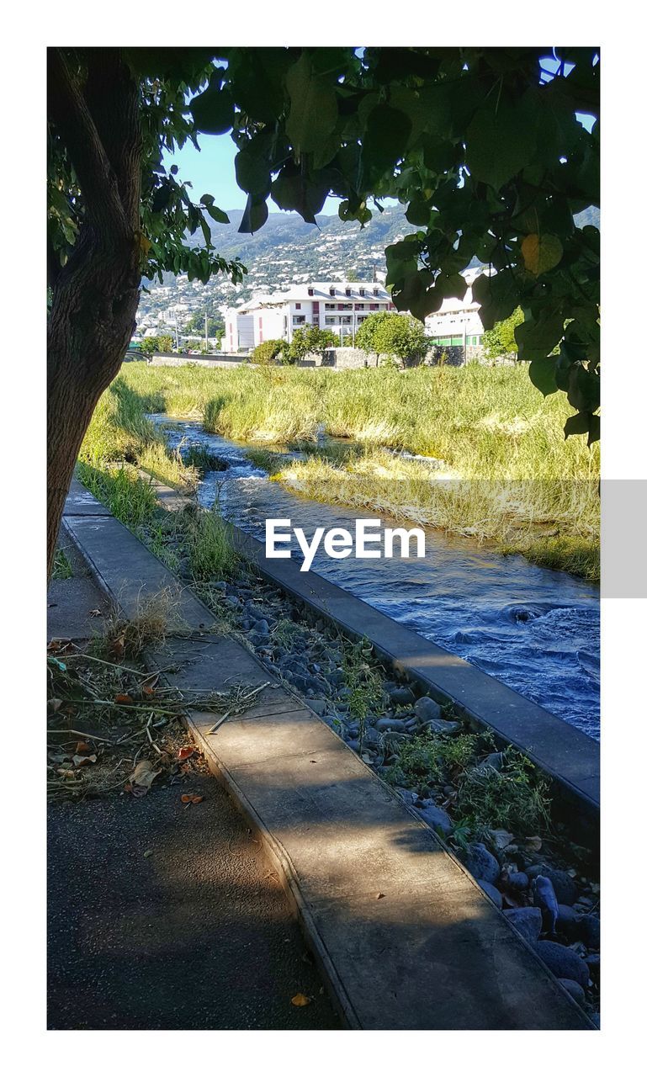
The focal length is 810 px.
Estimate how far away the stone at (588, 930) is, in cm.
186.0
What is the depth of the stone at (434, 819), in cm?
215.6
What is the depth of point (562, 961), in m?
1.66
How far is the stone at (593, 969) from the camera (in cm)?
173.9
